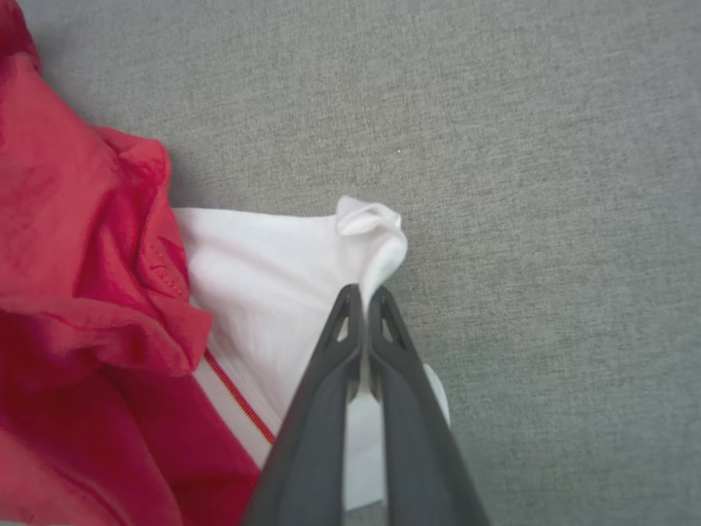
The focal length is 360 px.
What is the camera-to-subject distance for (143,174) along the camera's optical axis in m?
0.142

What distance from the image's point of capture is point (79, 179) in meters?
0.131

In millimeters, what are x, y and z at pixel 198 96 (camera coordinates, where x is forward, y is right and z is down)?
(164, -70, -77)

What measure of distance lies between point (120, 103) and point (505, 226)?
18.8 centimetres

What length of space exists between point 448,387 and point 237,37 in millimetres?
175

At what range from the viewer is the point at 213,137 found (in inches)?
6.24

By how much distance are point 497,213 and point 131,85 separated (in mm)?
183

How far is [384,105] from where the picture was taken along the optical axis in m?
0.142

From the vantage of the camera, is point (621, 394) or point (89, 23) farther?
point (89, 23)

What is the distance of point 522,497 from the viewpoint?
12.0 centimetres

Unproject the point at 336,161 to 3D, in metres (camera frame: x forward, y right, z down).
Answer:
(0.143, -0.006, -0.041)

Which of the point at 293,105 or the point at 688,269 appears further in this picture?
the point at 293,105

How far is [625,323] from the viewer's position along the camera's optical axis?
0.380 feet

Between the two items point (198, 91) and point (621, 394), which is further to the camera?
point (198, 91)

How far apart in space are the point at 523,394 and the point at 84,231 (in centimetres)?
15.9

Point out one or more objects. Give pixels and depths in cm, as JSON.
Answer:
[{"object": "white sleeve", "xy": [264, 271], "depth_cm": 12.9}]

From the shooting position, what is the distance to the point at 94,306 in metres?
0.106

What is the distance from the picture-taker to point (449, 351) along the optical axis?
5.02 inches
